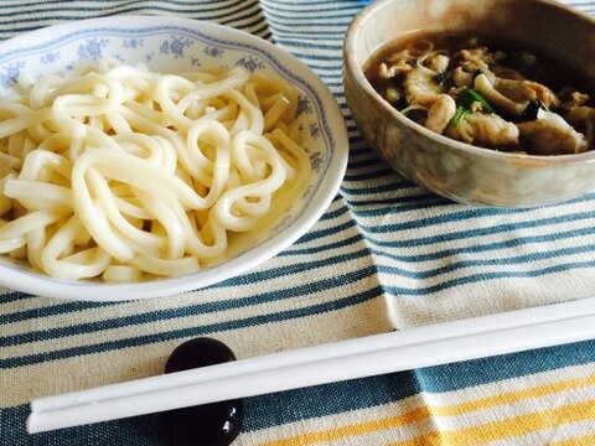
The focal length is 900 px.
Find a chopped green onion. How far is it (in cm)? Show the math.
Pixel: (472, 98)
Edges: (459, 93), (493, 112)
Size in pixels = sqrt((493 - 459)^2 + (112 - 93)^2) = 39 px
Real size ≈ 1.9 cm
Distance from the camera = focal length * real size / size in pixels = 900 * 1.9 / 39 = 43.8 cm
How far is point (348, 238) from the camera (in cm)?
42.8
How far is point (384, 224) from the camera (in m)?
0.437
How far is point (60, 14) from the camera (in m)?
0.561
